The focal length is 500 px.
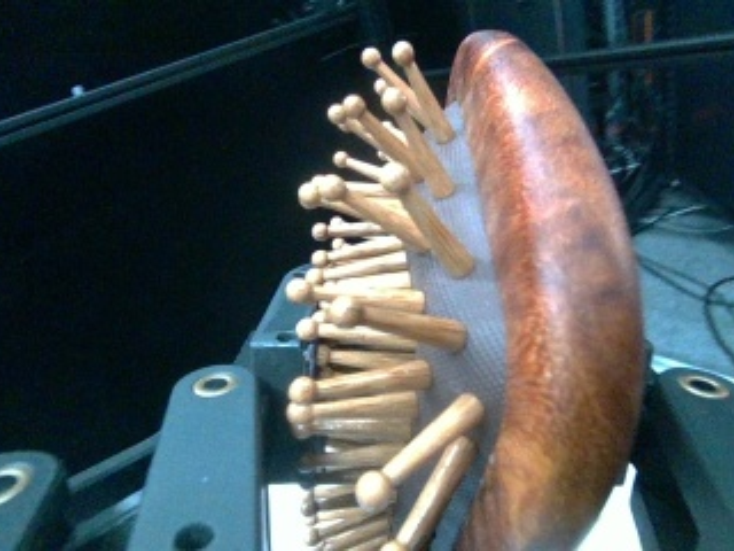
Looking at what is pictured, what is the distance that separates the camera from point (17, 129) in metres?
0.928

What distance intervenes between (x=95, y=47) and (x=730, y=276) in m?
1.723

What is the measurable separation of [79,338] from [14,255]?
213 mm

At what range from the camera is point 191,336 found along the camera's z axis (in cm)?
123.0

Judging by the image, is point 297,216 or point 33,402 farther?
point 297,216

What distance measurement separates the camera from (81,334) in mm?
1084

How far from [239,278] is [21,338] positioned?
1.554ft

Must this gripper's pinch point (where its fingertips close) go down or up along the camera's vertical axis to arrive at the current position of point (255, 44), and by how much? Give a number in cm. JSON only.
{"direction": "up", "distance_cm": 52.9}

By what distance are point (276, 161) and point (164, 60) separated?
13.16 inches

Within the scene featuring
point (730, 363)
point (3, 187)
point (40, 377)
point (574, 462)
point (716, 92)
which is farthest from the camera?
point (716, 92)

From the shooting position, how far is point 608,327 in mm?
57

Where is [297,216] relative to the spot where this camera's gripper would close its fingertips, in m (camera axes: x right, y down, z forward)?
(-0.199, -0.164, 1.239)

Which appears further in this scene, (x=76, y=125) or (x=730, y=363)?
(x=730, y=363)

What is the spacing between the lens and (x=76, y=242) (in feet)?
3.411

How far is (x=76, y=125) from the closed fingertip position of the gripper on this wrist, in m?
1.089

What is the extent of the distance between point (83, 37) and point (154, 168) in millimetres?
275

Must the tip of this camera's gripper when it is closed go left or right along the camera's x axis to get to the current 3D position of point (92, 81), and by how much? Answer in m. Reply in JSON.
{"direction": "left", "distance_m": 0.562}

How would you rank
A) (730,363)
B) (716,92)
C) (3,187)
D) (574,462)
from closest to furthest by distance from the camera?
(574,462) → (3,187) → (730,363) → (716,92)

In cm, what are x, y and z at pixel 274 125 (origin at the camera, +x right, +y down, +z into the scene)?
(-23.0, -37.3, 124.1)

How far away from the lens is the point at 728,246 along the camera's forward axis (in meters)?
1.541

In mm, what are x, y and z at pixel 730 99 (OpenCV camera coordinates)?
(1064, -513, 1423)

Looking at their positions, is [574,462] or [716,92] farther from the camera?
[716,92]

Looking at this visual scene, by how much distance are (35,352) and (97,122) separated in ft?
1.601

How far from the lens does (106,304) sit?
1.102m

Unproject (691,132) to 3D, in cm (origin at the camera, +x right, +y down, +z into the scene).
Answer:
(106.9, -47.2, 160.6)

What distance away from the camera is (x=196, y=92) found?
3.621 ft

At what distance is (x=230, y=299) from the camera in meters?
1.275
